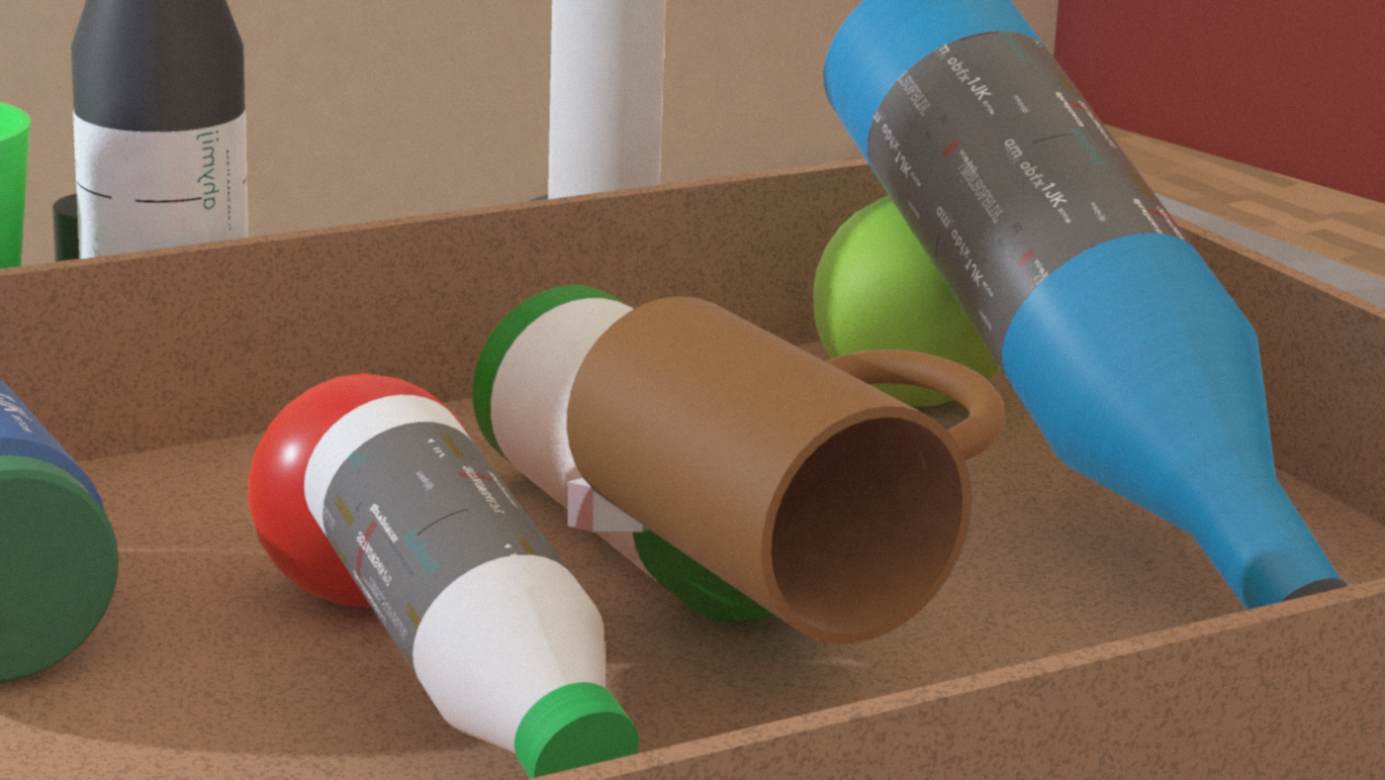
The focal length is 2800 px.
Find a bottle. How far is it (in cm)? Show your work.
Pixel: (467, 585)
Endpoints: (397, 645), (549, 545)
Apparent size = √((549 − 397)² + (645 − 545)²) = 182 px
True size ≈ 4.9 cm
Distance from the camera = focal length × true size / apparent size = 2800 × 4.9 / 182 = 75.4 cm
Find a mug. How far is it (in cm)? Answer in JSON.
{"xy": [735, 438], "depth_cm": 74.2}
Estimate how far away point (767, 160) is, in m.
4.437
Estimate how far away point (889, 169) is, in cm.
98.6
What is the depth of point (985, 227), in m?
0.936
